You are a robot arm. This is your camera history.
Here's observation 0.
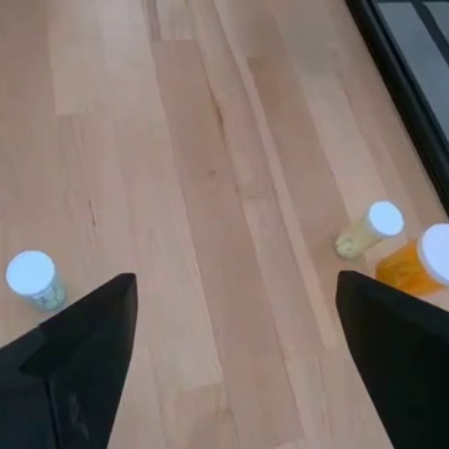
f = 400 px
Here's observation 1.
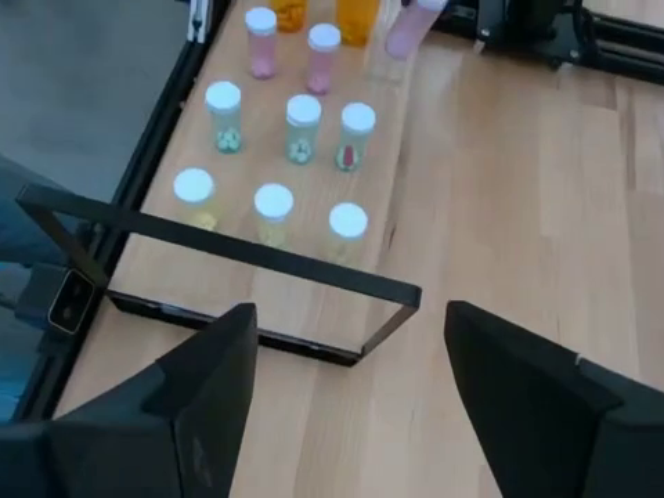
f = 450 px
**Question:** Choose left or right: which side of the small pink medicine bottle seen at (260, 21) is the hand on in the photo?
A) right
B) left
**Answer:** A) right

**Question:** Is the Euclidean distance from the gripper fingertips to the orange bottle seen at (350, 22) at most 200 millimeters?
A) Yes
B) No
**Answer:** B) No

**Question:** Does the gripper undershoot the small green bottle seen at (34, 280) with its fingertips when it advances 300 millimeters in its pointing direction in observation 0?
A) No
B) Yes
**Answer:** A) No

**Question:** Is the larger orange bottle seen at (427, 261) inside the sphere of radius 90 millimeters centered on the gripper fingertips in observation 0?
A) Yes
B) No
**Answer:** B) No

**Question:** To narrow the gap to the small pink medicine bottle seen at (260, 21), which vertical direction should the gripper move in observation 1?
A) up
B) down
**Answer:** A) up

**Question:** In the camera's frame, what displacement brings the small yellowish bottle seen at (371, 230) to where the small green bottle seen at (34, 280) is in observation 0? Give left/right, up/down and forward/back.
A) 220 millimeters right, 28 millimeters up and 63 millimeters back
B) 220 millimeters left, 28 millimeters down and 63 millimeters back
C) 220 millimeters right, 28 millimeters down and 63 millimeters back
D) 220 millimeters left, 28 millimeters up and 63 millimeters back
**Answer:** B) 220 millimeters left, 28 millimeters down and 63 millimeters back

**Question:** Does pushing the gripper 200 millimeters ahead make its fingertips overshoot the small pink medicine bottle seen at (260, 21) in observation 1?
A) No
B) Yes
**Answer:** A) No

